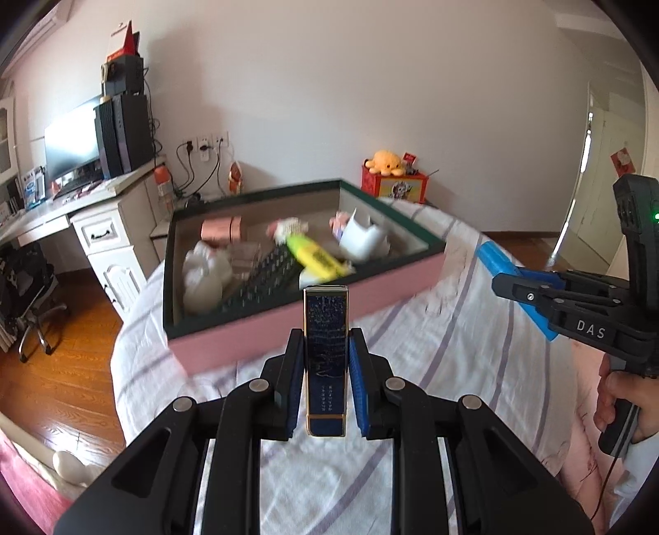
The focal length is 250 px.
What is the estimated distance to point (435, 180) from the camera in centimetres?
149.3

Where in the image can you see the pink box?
[288,324]

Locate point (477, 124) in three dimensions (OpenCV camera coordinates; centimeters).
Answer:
(104.9, -99.6, 128.3)

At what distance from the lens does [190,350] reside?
0.548 ft

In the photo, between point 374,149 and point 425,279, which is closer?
point 425,279

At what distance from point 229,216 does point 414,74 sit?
4.665 ft

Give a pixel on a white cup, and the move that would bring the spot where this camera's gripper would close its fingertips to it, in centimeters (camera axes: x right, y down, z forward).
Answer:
(364, 236), offset (4.5, -7.3, 14.5)

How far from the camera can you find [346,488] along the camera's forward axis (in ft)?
0.379

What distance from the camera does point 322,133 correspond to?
1210mm

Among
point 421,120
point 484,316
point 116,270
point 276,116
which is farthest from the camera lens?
point 421,120

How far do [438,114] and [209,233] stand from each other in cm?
156.0

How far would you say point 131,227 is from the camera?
0.792 meters

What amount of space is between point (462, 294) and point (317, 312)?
0.230m

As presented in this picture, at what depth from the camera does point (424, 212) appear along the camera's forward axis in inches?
17.57

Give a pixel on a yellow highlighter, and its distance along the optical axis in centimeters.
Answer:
[315, 259], 25.0 centimeters

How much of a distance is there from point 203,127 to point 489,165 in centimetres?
191.4

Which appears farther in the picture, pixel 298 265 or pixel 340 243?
pixel 340 243

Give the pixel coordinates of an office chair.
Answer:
(28, 296)

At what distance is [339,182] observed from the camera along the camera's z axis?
0.415m

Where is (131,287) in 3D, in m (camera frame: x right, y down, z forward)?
(-0.875, 0.078, 0.911)

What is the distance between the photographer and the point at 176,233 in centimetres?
30.0
